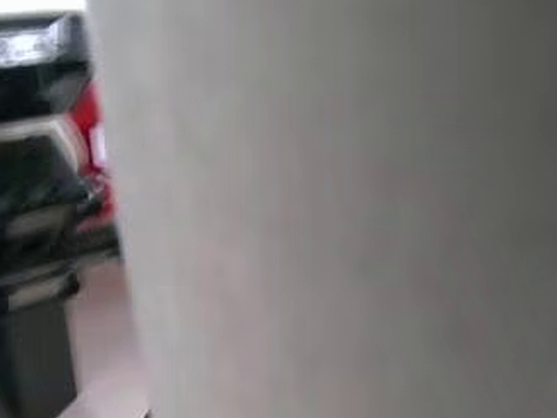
distance camera to pixel (417, 254) - 4.4 centimetres
pixel (434, 389) range from camera - 4.6 centimetres
viewer distance to the broad white table leg located at (460, 268) - 4.4 centimetres
the broad white table leg located at (460, 268) to pixel (434, 389) dist - 0.9 centimetres
